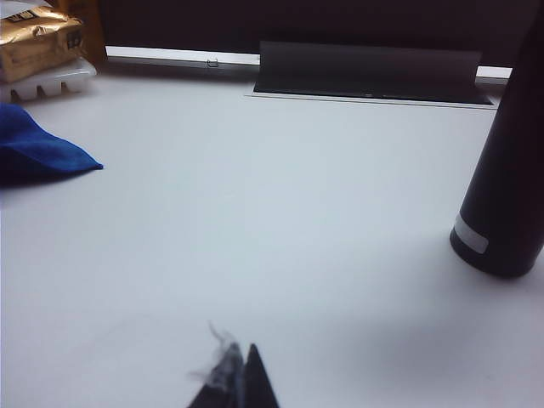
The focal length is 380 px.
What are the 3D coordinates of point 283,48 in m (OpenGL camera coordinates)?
(0.007, 0.262, -0.646)

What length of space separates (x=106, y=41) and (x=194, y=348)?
65.6 cm

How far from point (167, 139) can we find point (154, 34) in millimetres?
330

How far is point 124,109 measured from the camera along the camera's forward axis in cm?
53.4

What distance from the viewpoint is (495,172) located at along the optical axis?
0.27m

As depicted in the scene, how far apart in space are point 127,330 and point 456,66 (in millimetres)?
637

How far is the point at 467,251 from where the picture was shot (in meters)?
0.30

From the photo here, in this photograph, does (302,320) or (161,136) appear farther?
(161,136)

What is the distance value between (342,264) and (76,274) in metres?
0.20

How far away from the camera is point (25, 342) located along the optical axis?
238mm

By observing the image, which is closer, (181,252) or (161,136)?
(181,252)

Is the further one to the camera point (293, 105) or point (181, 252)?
point (293, 105)

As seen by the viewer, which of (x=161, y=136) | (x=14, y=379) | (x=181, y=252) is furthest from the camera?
(x=161, y=136)

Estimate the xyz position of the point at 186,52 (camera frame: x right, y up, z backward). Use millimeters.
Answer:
(-168, 277, -702)

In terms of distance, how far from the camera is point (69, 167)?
39.3cm

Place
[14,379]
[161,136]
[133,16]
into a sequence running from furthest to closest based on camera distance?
1. [133,16]
2. [161,136]
3. [14,379]

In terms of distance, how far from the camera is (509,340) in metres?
0.25

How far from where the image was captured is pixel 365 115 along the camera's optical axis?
0.55 metres

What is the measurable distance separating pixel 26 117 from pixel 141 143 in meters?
0.13

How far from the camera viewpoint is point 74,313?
256 millimetres

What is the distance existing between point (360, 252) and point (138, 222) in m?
0.19

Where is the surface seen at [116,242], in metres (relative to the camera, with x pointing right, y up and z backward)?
(-0.132, -0.031, -0.314)

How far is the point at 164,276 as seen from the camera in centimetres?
28.5
